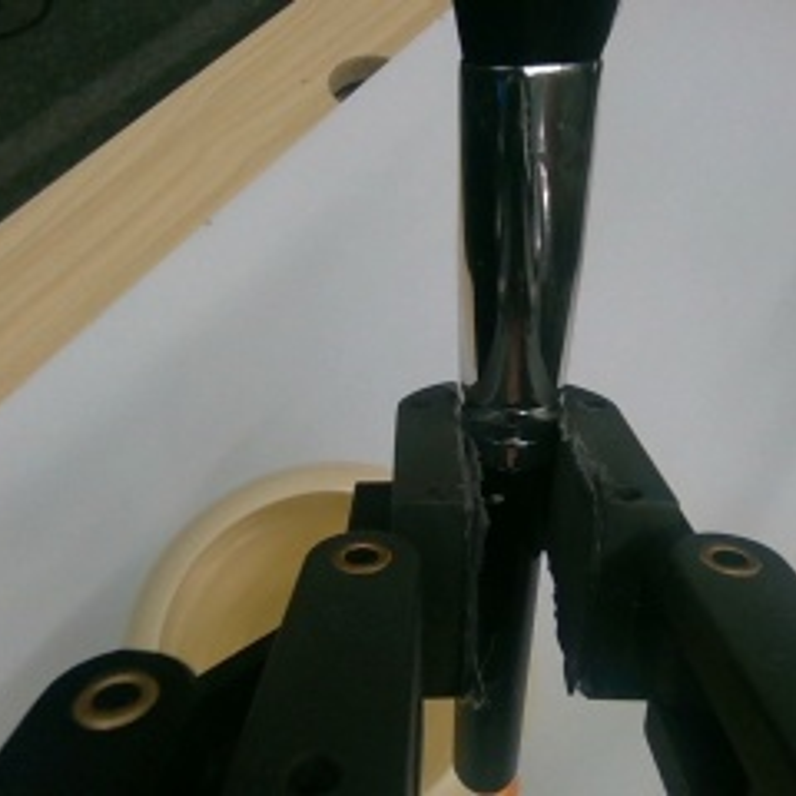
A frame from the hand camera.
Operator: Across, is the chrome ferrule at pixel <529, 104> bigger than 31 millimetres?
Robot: no
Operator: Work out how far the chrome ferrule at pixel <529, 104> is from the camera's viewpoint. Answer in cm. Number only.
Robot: 7.6
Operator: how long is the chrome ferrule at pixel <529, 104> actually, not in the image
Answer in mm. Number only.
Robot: 48
